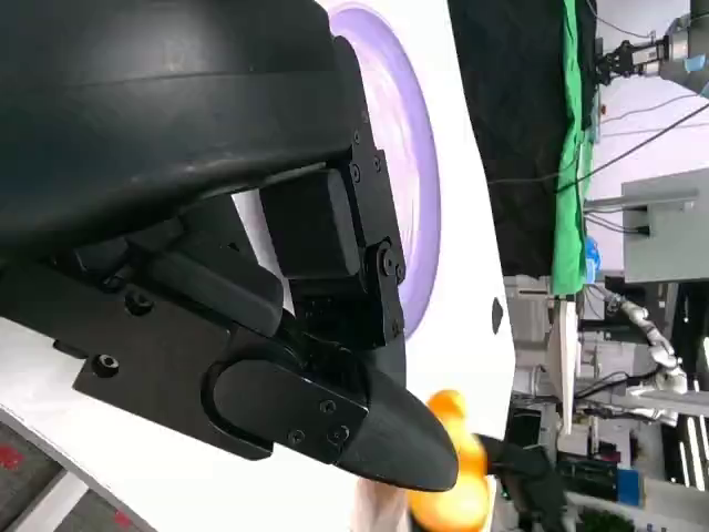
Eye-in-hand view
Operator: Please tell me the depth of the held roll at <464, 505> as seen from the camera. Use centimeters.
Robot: 31.3 cm
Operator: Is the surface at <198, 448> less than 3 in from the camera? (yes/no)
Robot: No
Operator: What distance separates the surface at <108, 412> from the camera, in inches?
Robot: 5.5 in
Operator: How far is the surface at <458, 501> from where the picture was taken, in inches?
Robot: 12.3 in
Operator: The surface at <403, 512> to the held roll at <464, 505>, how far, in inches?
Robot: 1.8 in
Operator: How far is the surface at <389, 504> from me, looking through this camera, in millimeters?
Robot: 308 mm
